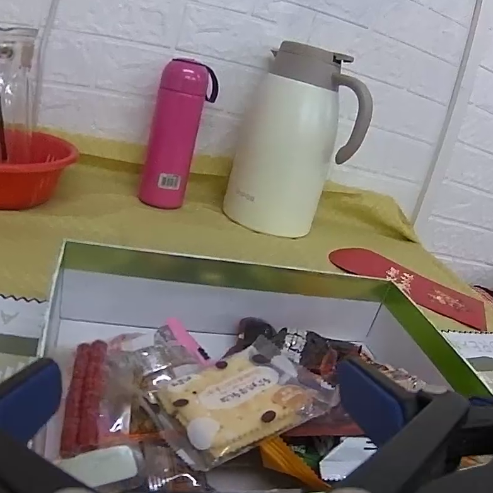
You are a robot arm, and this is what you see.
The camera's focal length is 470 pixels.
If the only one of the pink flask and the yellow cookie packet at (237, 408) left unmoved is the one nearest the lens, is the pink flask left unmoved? No
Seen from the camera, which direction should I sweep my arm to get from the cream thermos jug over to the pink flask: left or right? Left
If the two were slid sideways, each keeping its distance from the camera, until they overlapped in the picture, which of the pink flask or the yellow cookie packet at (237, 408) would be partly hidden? The pink flask
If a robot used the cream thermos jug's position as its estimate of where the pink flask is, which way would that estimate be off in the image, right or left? Right
